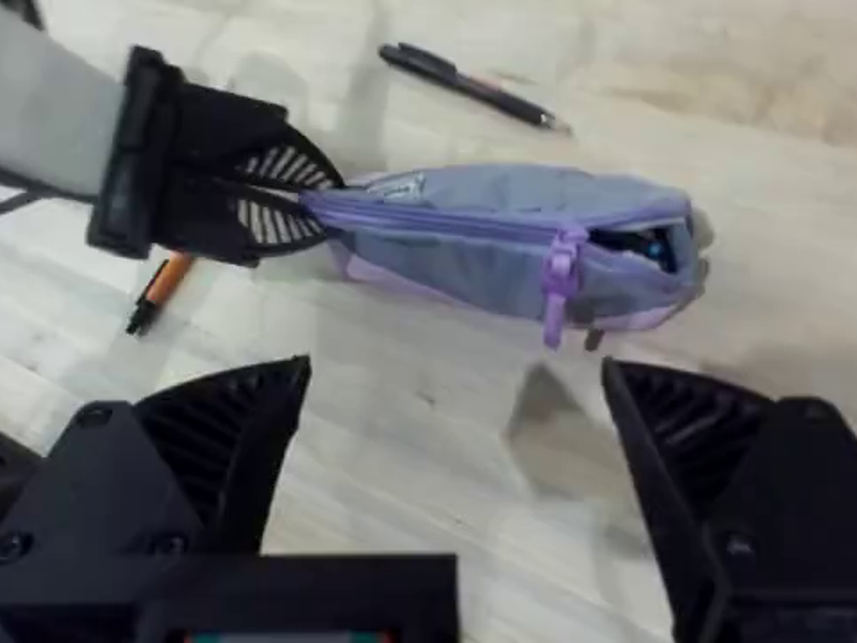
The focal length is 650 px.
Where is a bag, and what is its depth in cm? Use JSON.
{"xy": [475, 233], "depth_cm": 31.2}
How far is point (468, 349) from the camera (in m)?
0.41
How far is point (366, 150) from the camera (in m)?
0.45
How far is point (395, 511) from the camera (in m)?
0.42
